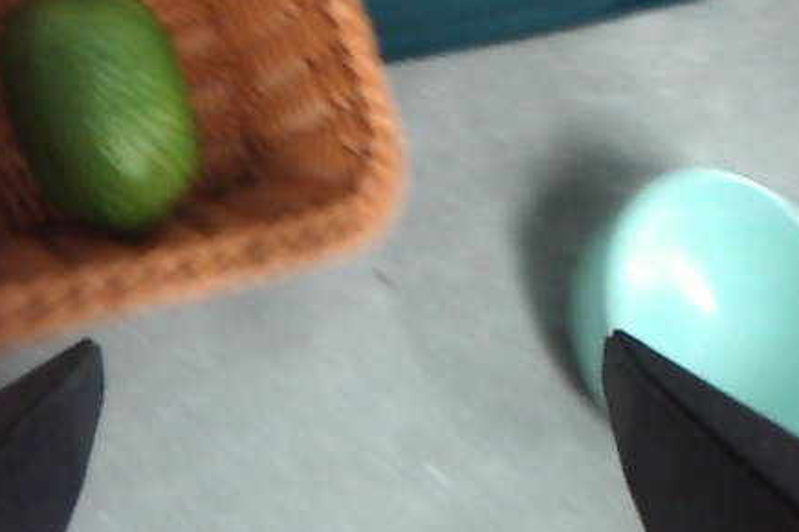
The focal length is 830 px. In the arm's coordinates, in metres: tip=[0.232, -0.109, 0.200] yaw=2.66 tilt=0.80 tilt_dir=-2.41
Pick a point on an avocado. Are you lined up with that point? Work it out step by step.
Avocado: at (99, 98)
Where the gripper would land if lowered vertically: (177, 436)
Error right in the image ~ -0.040 m
Error up in the image ~ 0.089 m
Image right, in the arm's axes = (cos(yaw), sin(yaw)) = (cos(2.66), sin(2.66)) = (-0.886, 0.463)
Image up, in the arm's axes = (-sin(yaw), cos(yaw)) = (-0.463, -0.886)
Move = error right * image right + error up * image up = -0.040 * (-0.886, 0.463) + 0.089 * (-0.463, -0.886) = (-0.006, -0.097) m
Goal = tip + move = (0.232, -0.109) + (-0.006, -0.097) = (0.226, -0.206) m
Distance to move = sqrt((-0.006)**2 + (-0.097)**2) = 0.097 m
Lined up (within 0.02 m)? 0.097 >= 0.02, so no
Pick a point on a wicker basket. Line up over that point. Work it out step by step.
Wicker basket: at (305, 65)
Where the gripper would land if lowered vertically: (177, 436)
Error right in the image ~ 0.028 m
Error up in the image ~ 0.121 m
Image right, in the arm's axes = (cos(yaw), sin(yaw)) = (cos(2.66), sin(2.66)) = (-0.886, 0.463)
Image up, in the arm's axes = (-sin(yaw), cos(yaw)) = (-0.463, -0.886)
Move = error right * image right + error up * image up = 0.028 * (-0.886, 0.463) + 0.121 * (-0.463, -0.886) = (-0.081, -0.094) m
Goal = tip + move = (0.232, -0.109) + (-0.081, -0.094) = (0.151, -0.203) m
Distance to move = sqrt((-0.081)**2 + (-0.094)**2) = 0.124 m
Lined up already (within 0.02 m)? 0.124 >= 0.02, so no
